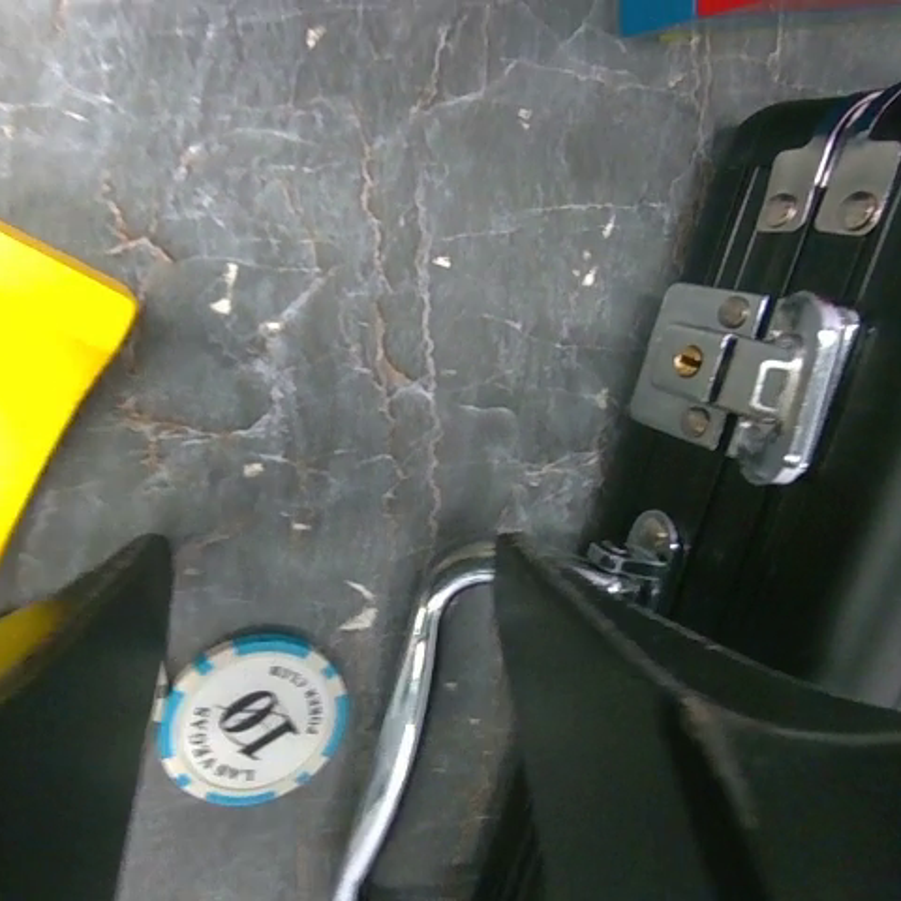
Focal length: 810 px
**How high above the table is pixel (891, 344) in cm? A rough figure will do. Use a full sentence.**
Measured up from the table, pixel (891, 344) is at 6 centimeters.

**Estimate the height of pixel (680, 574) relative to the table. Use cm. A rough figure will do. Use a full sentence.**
Pixel (680, 574) is 3 centimeters above the table.

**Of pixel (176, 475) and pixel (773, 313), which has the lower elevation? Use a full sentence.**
The one that's lower is pixel (176, 475).

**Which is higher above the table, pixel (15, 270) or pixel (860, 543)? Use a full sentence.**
The one that's higher is pixel (860, 543).

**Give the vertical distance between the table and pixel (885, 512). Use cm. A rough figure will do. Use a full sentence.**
Measured up from the table, pixel (885, 512) is at 6 centimeters.

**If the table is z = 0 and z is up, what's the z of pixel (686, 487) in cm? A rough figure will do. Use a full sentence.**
Relative to the table, the height of pixel (686, 487) is 3 centimeters.

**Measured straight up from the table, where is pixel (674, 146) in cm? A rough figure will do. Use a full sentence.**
Relative to the table, the height of pixel (674, 146) is 0 centimeters.

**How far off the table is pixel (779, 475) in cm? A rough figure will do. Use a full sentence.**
Relative to the table, the height of pixel (779, 475) is 5 centimeters.

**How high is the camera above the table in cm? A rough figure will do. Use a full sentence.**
The lens's height over the table is 14 centimeters.

